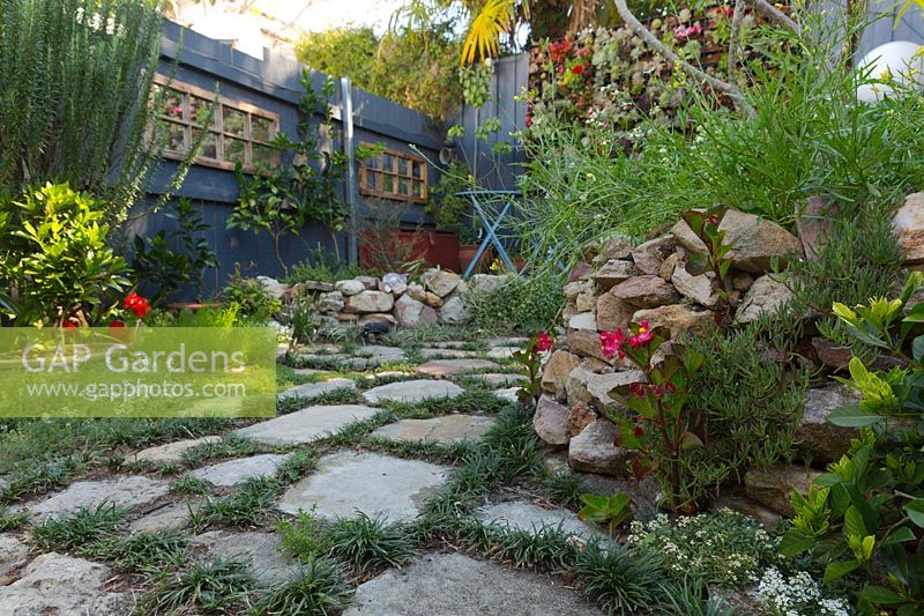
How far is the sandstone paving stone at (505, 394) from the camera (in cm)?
277.0
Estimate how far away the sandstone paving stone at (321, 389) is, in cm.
301.8
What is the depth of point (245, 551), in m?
1.363
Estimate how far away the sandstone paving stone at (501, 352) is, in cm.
418.8
